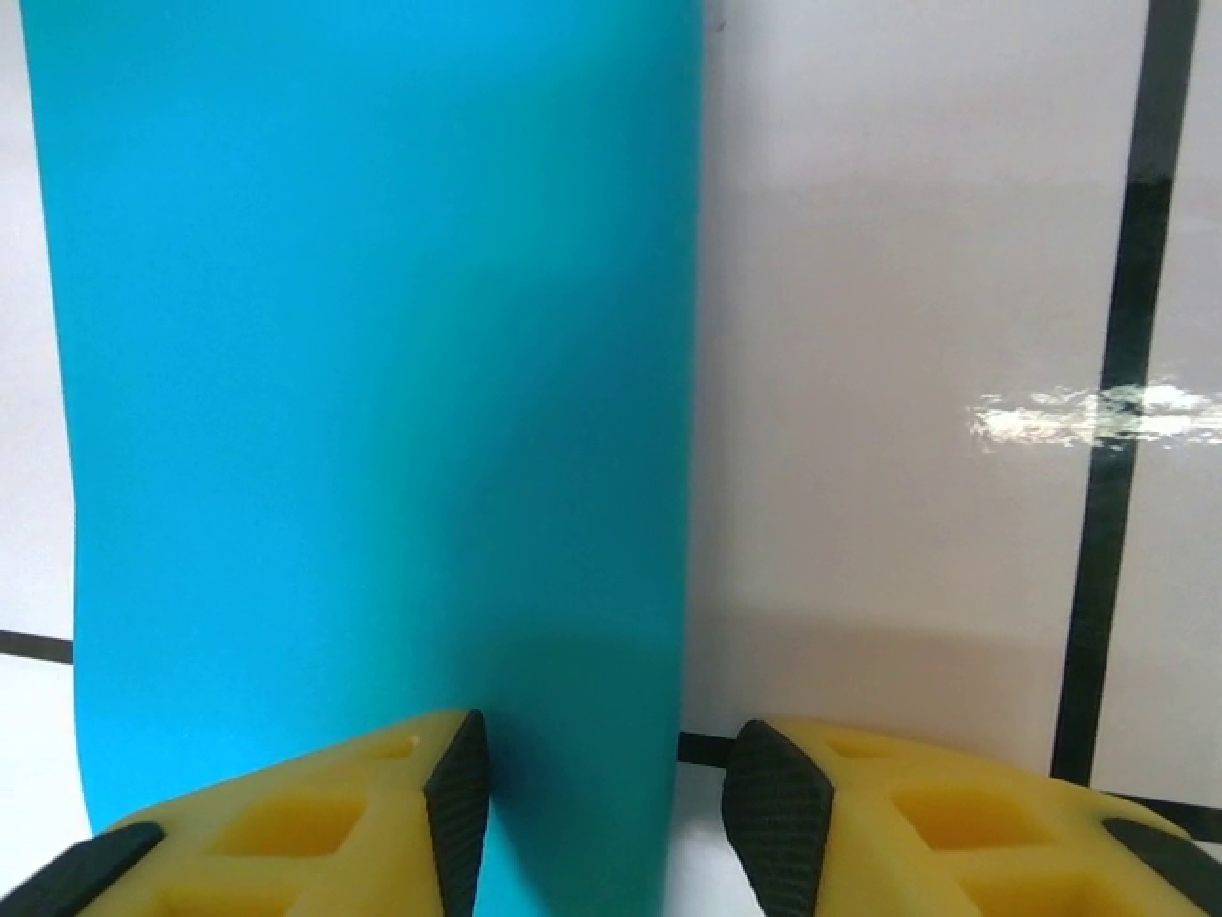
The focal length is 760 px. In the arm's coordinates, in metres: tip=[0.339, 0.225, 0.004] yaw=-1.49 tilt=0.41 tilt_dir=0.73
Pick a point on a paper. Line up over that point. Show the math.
Paper: pixel (363, 344)
Spot straight below the gripper: (627, 745)
Gap right in the image ~ -0.027 m
Gap up in the image ~ 0.049 m
Image right, in the arm's axes = (cos(yaw), sin(yaw)) = (cos(-1.49), sin(-1.49)) = (0.081, -0.997)
Image up, in the arm's axes = (-sin(yaw), cos(yaw)) = (0.997, 0.081)
Move = gap right * image right + gap up * image up = -0.027 * (0.081, -0.997) + 0.049 * (0.997, 0.081) = (0.047, 0.031) m
Target = tip + move = (0.339, 0.225) + (0.047, 0.031) = (0.386, 0.256) m
Length of the move = sqrt(0.047**2 + 0.031**2) = 0.056 m
Lined up before moving (within 0.02 m)? 0.056 >= 0.02, so no
